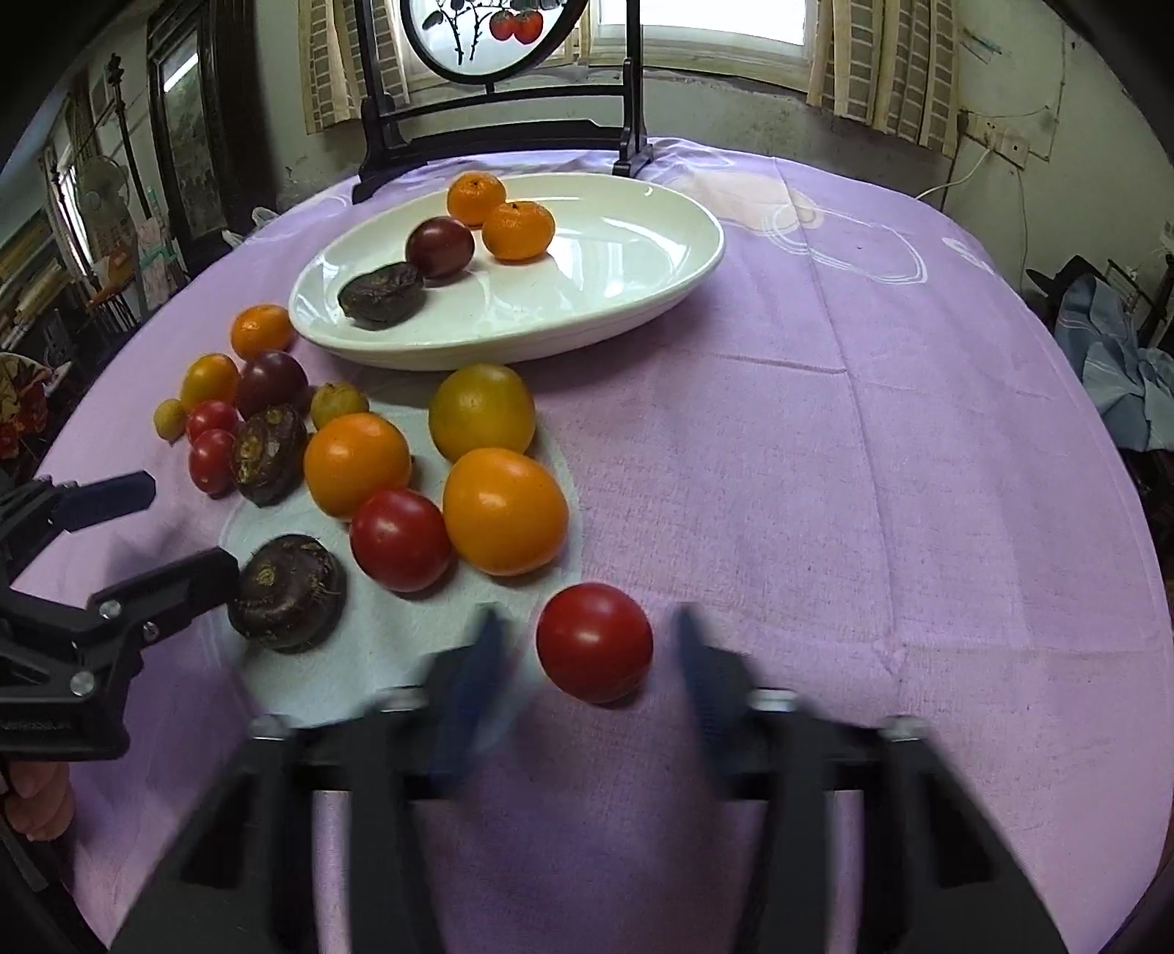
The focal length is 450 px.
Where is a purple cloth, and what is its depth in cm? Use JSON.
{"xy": [853, 452], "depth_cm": 16.2}
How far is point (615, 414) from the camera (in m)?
0.18
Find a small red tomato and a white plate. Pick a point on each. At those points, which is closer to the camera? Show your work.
Small red tomato: pixel (593, 630), depth: about 10.1 cm
White plate: pixel (633, 246), depth: about 25.3 cm
Comparison: 10.1 < 25.3
Answer: small red tomato
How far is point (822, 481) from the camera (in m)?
0.15
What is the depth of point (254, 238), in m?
0.37
